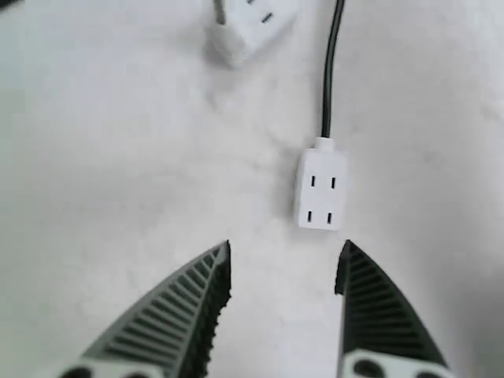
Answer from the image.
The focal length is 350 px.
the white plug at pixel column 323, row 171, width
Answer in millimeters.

around 32 mm

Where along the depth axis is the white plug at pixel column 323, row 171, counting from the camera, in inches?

around 9 in

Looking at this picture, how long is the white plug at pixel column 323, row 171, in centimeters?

around 6 cm

